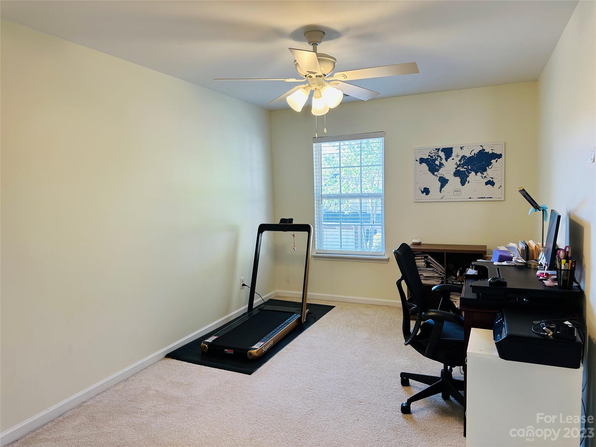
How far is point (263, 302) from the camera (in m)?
4.658
